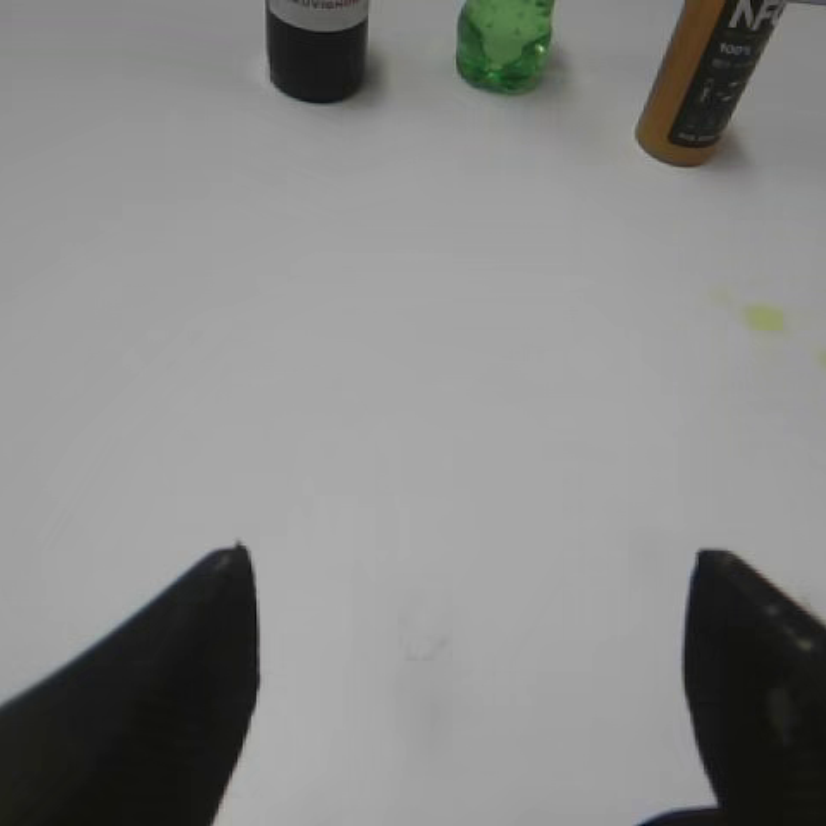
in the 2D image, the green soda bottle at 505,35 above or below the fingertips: above
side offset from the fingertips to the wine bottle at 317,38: 8.2 centimeters to the left
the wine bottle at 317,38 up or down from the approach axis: up
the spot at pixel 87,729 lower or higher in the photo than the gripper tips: lower
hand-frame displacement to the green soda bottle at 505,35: 2.3 centimeters to the right, 9.2 centimeters up, 43.5 centimeters forward
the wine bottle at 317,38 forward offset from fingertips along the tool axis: 40.6 centimeters
